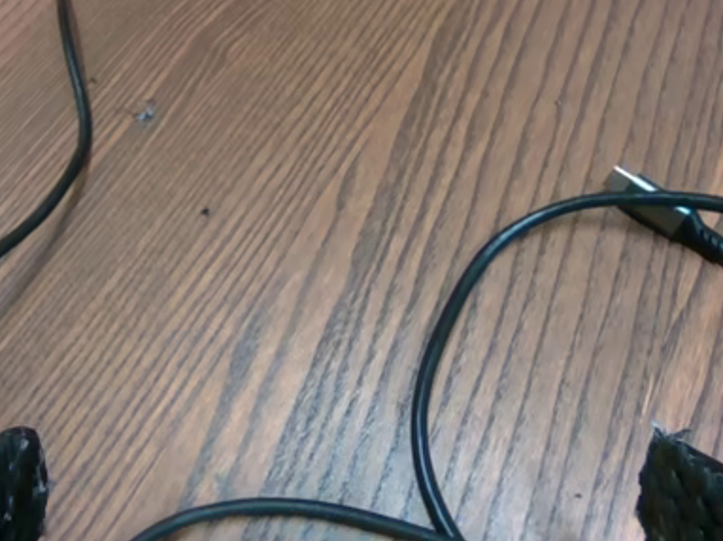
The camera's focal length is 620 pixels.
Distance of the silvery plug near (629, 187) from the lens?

20.2 centimetres.

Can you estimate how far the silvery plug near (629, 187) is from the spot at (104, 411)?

18.4 centimetres.

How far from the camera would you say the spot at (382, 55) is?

25.8 centimetres.

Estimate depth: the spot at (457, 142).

23.1 centimetres.

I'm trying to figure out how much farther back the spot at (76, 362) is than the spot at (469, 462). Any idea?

2.7 centimetres.

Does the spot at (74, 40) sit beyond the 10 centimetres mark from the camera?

Yes.

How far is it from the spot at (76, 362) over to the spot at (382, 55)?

16.9 centimetres.

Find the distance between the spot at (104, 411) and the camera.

19.2 centimetres.

